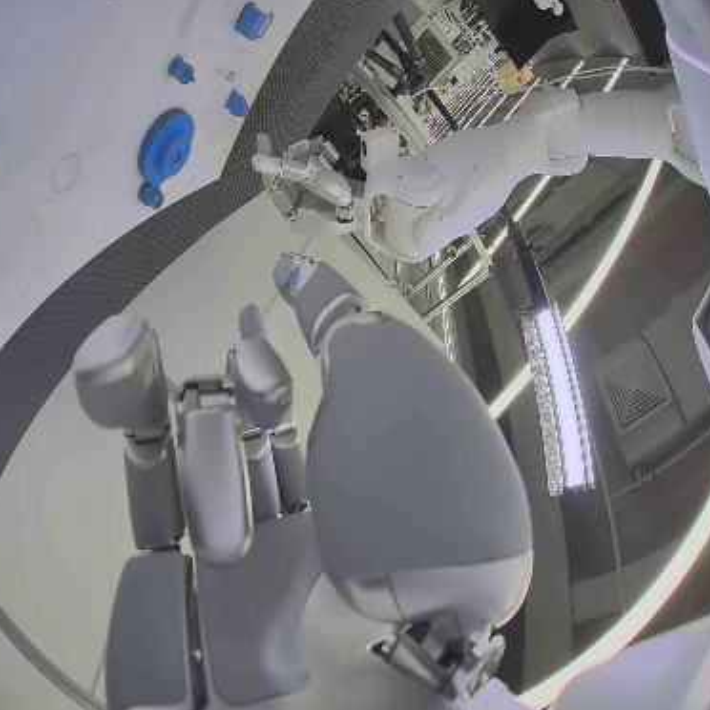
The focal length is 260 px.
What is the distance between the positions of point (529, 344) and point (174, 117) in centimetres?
76.7

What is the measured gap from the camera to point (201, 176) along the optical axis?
286mm

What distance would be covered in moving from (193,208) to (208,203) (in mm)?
47

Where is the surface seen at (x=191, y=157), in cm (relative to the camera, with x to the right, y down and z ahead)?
(-18.9, -19.2, 23.3)

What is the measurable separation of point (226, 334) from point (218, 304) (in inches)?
4.45

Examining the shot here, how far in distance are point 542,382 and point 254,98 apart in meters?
0.753

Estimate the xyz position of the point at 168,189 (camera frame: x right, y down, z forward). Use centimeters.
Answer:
(-21.9, -16.3, 23.4)

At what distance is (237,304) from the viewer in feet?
3.491

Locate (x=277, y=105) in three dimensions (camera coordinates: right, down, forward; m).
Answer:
(-0.119, -0.335, 0.341)

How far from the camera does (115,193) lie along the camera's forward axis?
0.146 m

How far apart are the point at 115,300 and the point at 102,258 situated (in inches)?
4.35

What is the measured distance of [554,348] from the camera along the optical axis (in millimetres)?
556

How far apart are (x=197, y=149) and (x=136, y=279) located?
194 mm

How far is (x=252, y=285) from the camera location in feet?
3.720

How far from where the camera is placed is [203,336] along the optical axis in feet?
3.112

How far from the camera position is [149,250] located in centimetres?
29.0

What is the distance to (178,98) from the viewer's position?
14.6cm

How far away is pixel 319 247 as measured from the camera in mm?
1347
